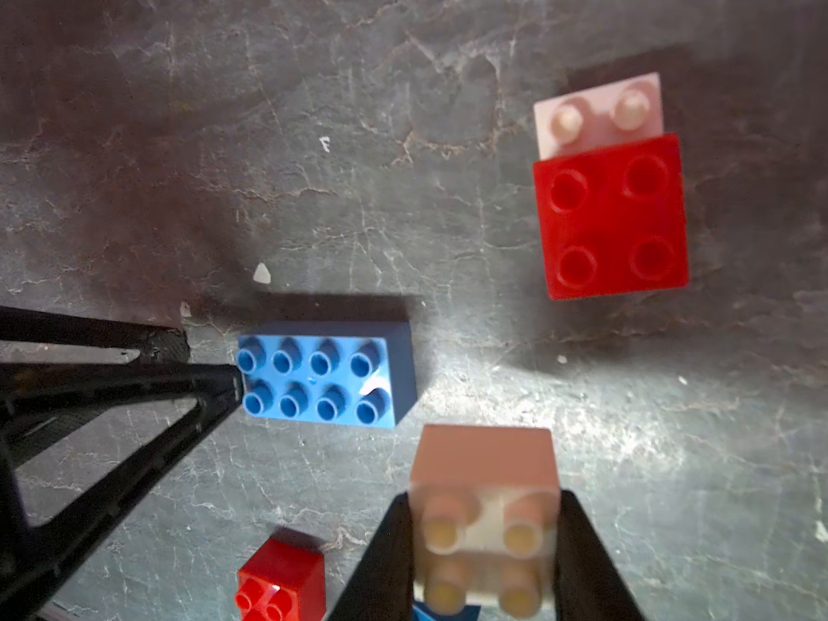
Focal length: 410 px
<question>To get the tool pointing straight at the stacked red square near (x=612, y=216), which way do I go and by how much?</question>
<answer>3.0 centimetres to the right / 6.0 centimetres up</answer>
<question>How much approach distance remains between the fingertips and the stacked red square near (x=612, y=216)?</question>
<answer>About 2.7 centimetres</answer>
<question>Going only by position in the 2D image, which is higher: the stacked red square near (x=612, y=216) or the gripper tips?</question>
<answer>The stacked red square near (x=612, y=216)</answer>
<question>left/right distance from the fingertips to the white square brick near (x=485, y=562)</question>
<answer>0.2 centimetres to the right</answer>
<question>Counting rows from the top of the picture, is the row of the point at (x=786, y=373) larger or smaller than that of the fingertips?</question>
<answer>Smaller</answer>
